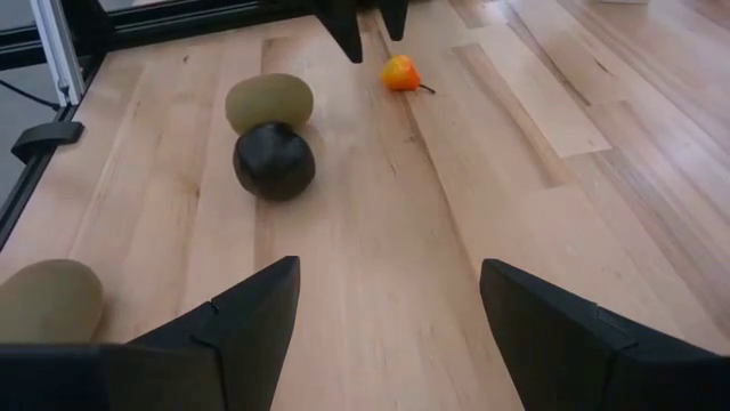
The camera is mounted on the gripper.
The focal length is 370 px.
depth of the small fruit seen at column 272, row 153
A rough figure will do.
25 centimeters
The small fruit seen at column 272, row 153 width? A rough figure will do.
5 centimeters
